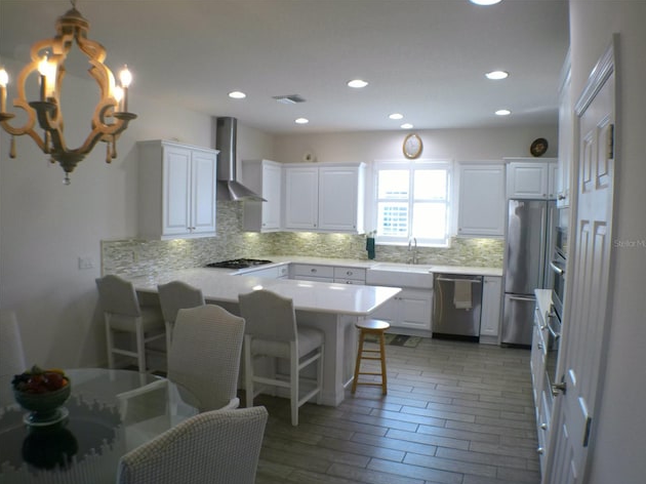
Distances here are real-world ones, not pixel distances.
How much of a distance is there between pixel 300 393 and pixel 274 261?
2.67 metres

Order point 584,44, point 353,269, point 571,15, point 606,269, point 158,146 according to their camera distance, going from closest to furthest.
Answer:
point 606,269
point 584,44
point 571,15
point 158,146
point 353,269

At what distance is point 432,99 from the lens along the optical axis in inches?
184

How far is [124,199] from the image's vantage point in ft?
15.1

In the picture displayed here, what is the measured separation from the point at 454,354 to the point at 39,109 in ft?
15.4

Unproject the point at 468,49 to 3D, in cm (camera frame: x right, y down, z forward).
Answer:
(96, -128, 320)

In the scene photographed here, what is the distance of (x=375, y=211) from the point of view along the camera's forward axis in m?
6.81

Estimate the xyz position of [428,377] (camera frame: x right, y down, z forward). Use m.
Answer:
(0.99, 1.28, 4.52)

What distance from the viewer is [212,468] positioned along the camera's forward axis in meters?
1.32

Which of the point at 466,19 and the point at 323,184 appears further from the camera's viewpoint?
the point at 323,184

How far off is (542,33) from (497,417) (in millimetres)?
2703

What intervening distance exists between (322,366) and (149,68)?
8.89ft

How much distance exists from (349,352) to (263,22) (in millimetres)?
2676

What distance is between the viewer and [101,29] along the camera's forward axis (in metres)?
2.99

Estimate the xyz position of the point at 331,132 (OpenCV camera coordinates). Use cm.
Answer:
(12, -156, 687)

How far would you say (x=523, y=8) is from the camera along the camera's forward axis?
2.55 metres

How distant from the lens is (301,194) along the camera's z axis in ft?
22.2

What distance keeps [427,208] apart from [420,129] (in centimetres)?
107

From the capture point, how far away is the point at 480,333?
5790 mm

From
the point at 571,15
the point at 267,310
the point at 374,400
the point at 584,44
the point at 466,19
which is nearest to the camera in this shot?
the point at 584,44

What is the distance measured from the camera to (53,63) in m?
2.01

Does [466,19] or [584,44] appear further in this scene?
[466,19]

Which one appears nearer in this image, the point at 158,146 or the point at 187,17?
the point at 187,17
